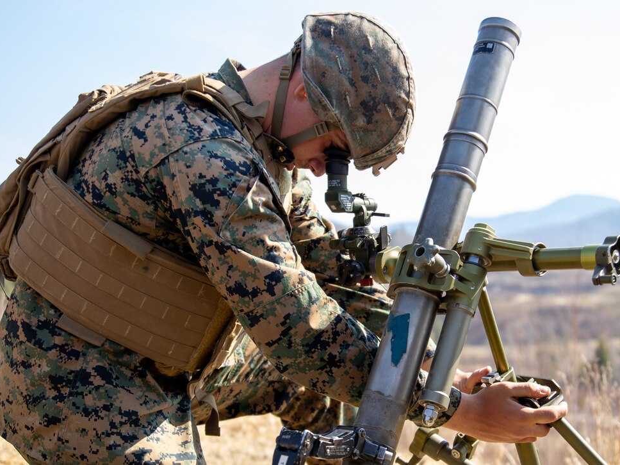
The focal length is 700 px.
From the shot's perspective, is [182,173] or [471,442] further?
[471,442]

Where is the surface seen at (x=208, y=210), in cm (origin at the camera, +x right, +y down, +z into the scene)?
(-32, -7, 221)

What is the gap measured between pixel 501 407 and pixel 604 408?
2.54 m

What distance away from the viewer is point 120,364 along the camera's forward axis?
8.12 ft

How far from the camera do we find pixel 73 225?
7.94 feet

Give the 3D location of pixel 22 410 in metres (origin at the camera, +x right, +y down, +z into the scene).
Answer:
(-1.01, 0.63, 2.47)

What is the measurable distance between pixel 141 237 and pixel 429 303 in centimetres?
102

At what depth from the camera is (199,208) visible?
2215 millimetres

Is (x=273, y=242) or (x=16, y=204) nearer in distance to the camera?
(x=273, y=242)

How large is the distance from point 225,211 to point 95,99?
2.79 feet

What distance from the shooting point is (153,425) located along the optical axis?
246 centimetres

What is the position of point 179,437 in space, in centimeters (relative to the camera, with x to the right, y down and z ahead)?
(-47, 74, 251)

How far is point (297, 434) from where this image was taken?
1956mm

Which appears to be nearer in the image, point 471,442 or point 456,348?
point 456,348

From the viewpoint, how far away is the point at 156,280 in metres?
2.44

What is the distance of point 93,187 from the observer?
2.45m

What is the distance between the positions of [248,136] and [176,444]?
3.72 ft

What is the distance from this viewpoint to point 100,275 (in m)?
2.41

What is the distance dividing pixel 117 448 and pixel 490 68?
1.97m

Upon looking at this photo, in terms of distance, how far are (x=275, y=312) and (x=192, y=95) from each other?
83 centimetres

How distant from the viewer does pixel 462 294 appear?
2390mm
